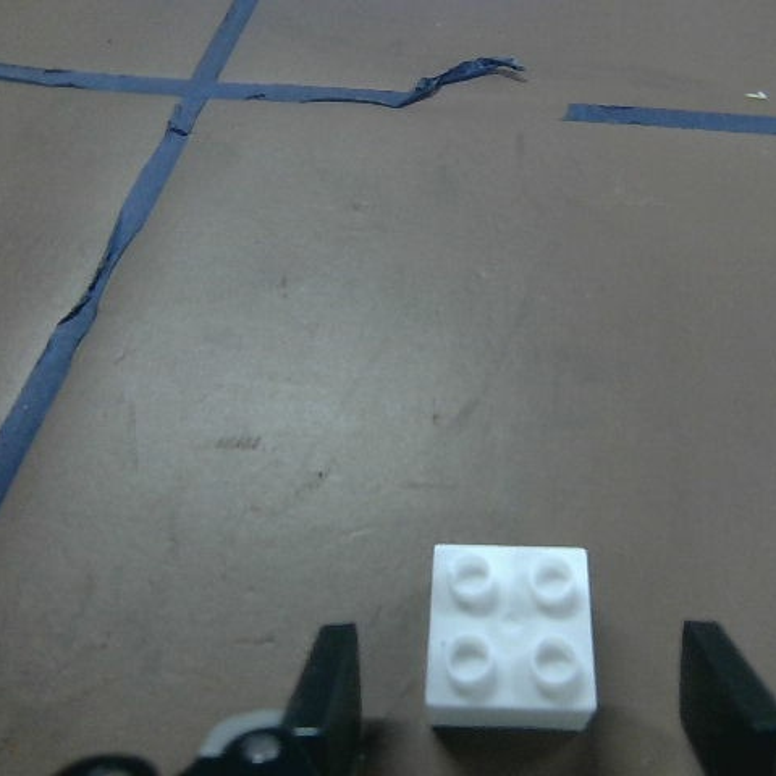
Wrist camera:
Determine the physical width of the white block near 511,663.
3.0 centimeters
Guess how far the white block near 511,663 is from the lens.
13.9 centimeters
